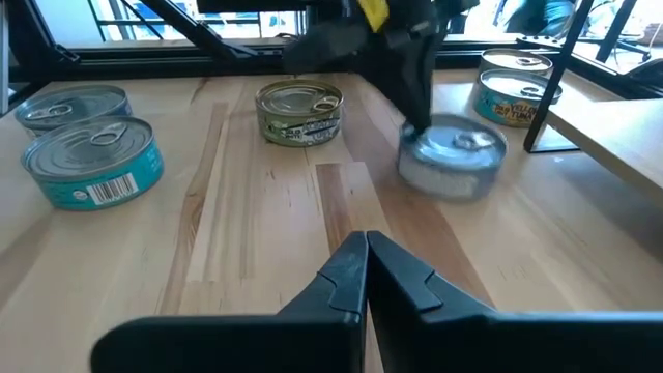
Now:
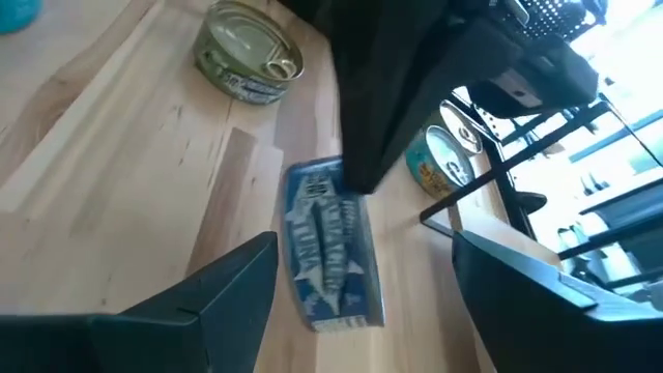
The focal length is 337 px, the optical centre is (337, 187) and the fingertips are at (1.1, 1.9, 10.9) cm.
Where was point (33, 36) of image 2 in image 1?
[166, 180]
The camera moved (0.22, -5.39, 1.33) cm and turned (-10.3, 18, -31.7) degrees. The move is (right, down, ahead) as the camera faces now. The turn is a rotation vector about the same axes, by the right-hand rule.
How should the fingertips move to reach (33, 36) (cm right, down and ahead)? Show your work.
Same point in image 1: (166, 180)
Lens distortion: small
Corrected for the turn = (166, 180) rotated by (10.3, -18, 31.7) degrees = (54, -41)
Shift in y = -41 - 36 = -77 px
Pixels from centre = -41 - 187 = -228 px
Depth = (focal length * move down - pixels from centre * move ahead) / shift = (337 * (-5.39) - (-228) * 1.33) / (-77) = (-1816.43 - (-303.24)) / (-77) = -1513.19 / (-77) = 19.7 cm
Right of the camera: about -18.0 cm
Down from the camera: about -8.9 cm
Offset = (right, down, depth) - fingertips = (-18.0, -8.9, 19.7) - (1.1, 1.9, 10.9) = (-19.1, -10.8, 8.8) cm
Would closing now pinch that exact spot? no
